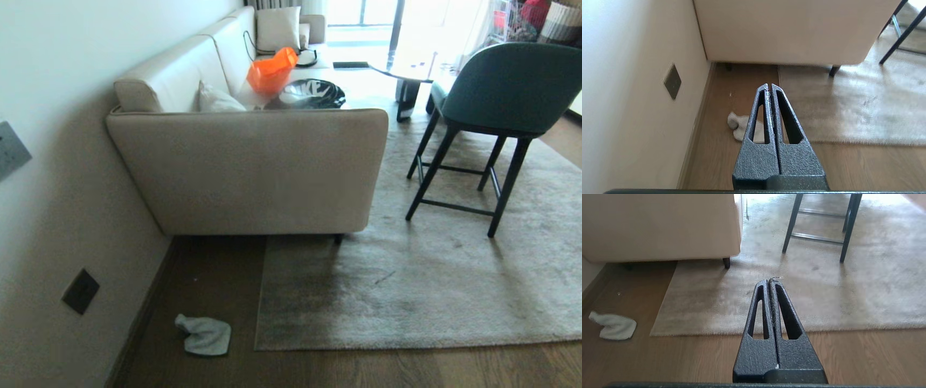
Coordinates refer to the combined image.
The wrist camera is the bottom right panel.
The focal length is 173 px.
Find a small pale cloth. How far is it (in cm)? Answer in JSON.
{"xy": [613, 326], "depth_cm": 82.7}
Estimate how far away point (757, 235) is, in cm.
131.3
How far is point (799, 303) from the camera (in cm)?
91.2
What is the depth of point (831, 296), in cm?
93.1
